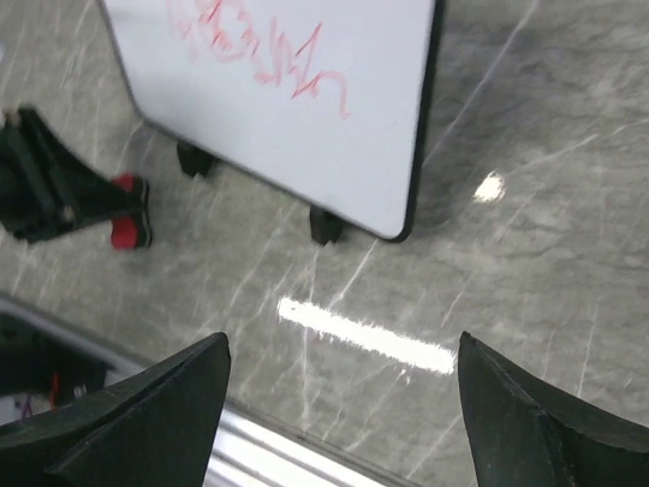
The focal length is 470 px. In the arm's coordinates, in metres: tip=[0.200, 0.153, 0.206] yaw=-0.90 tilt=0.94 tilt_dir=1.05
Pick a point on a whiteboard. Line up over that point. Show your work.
Whiteboard: pixel (302, 90)
Where the gripper would land: (484, 307)
Gap right in the image ≈ -0.095 m
Gap up in the image ≈ 0.137 m
Image right, in the arm's axes = (cos(yaw), sin(yaw)) = (cos(-0.90), sin(-0.90)) = (0.622, -0.783)
Image up, in the arm's axes = (-sin(yaw), cos(yaw)) = (0.783, 0.622)
Move = gap right · image right + gap up · image up = -0.095 · (0.622, -0.783) + 0.137 · (0.783, 0.622) = (0.048, 0.160) m
Target = tip + move = (0.200, 0.153) + (0.048, 0.160) = (0.248, 0.313) m
Distance to move = √(0.048² + 0.160²) = 0.167 m
Lined up already (within 0.02 m)? 0.167 ≥ 0.02, so no
